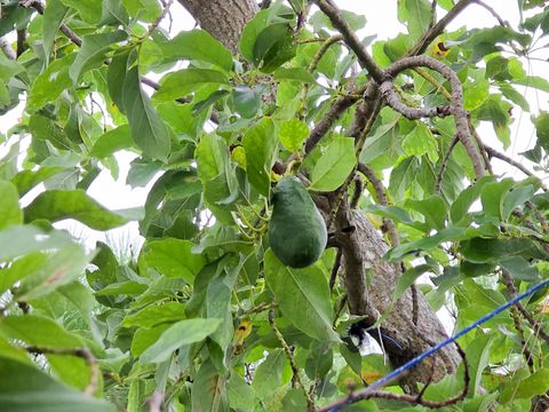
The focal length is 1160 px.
Depth of the green avocado from the viewer?
1.5m.
Depth of the point at <399, 179> from the viewer?
2.4m.
Depth of the point at <221, 296> from the viewer?
1.6m.
Depth of the green leaf at <143, 117> from the viewer?
1.8m.
Depth of the point at <144, 131> from the viewer?
1.8m.
Depth of the point at <121, 92> from the viewer?
1.8m.
what is distance between the green avocado at <295, 226> and the green leaf at <143, 117>
0.4m.
